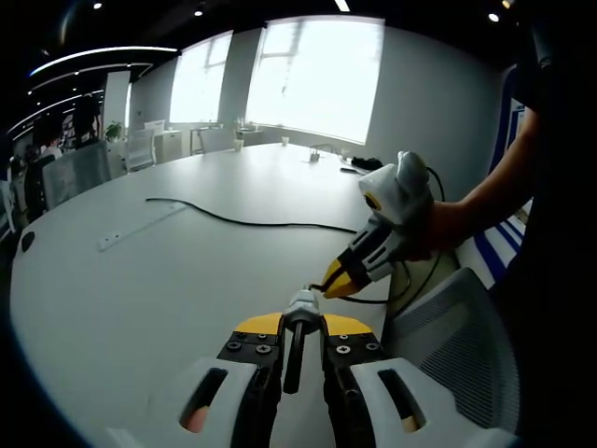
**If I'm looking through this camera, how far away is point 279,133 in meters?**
2.67

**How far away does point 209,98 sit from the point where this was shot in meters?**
2.91

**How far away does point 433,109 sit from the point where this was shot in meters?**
1.66

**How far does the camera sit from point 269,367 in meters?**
0.06

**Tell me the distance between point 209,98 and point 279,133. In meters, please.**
1.84

